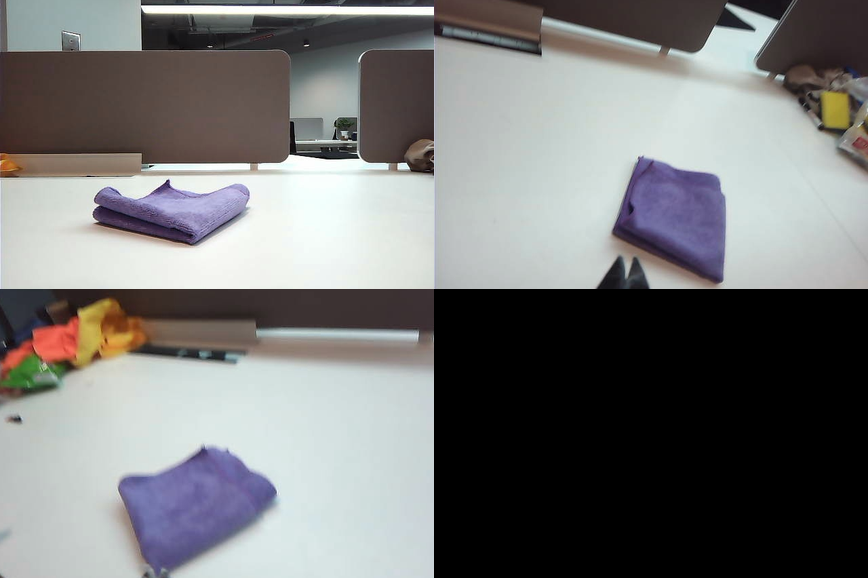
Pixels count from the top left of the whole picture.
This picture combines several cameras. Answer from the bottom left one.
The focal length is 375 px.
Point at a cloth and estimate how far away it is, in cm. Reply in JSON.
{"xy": [193, 499], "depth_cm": 46.4}
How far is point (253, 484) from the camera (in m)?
0.436
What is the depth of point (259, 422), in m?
0.590
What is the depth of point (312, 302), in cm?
72.9
